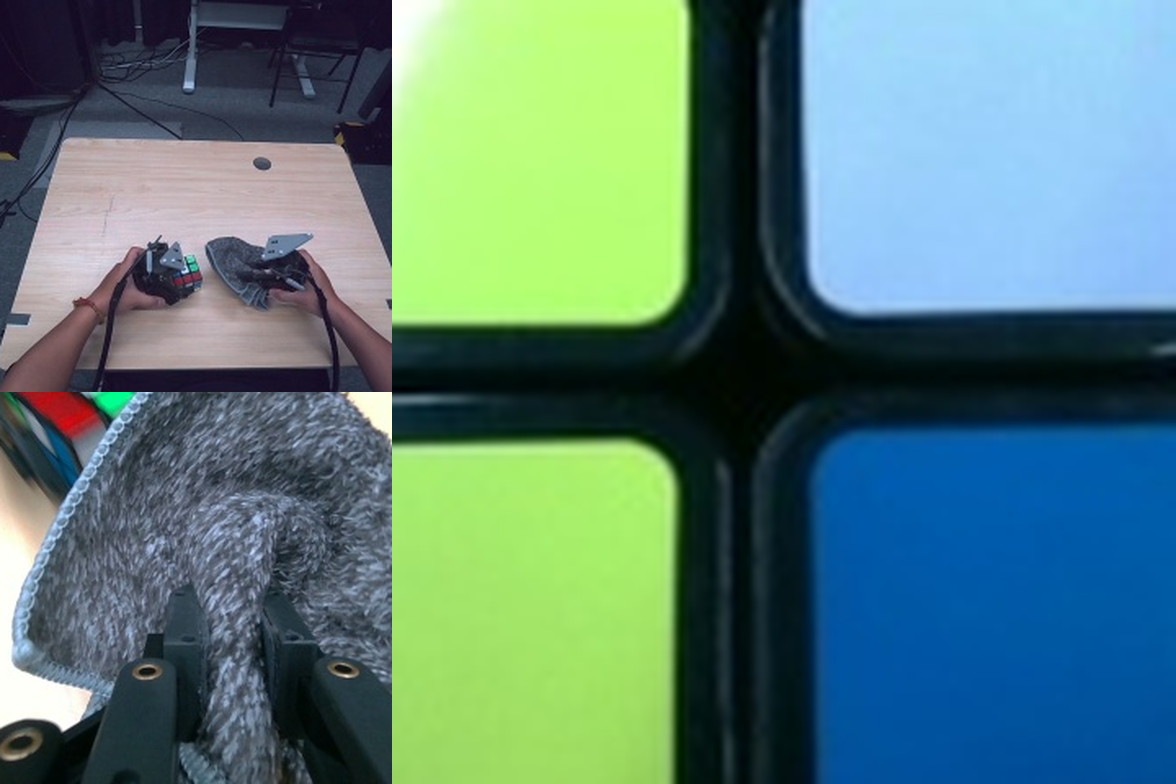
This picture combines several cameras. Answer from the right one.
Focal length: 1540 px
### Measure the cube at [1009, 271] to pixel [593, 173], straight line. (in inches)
0.8 inches

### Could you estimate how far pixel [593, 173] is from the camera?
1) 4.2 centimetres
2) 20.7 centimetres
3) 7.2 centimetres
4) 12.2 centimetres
3

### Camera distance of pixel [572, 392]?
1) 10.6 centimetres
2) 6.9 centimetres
2

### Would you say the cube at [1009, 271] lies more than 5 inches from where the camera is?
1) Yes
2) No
2

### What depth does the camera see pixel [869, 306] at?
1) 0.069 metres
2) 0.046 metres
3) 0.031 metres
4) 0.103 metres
1

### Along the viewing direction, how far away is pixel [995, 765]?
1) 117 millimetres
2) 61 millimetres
2

